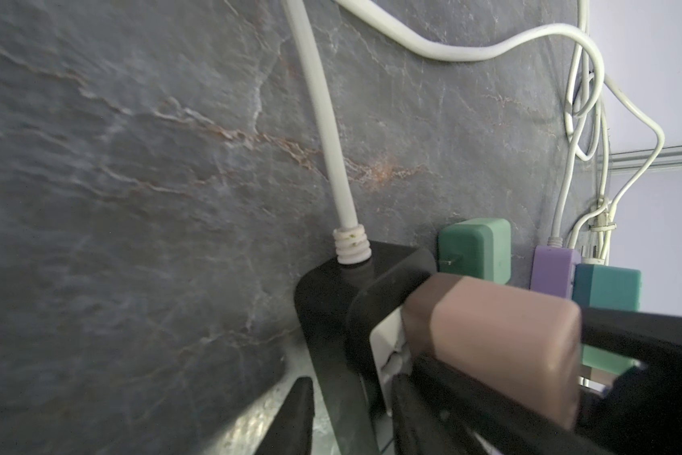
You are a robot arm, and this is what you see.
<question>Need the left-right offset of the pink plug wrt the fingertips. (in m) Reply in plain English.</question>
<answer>0.04 meters to the right or so.</answer>
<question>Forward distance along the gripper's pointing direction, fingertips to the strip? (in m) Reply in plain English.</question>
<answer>0.01 meters forward.</answer>
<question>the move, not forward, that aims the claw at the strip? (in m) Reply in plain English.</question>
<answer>Shift it 0.00 meters to the left and 0.03 meters up.</answer>
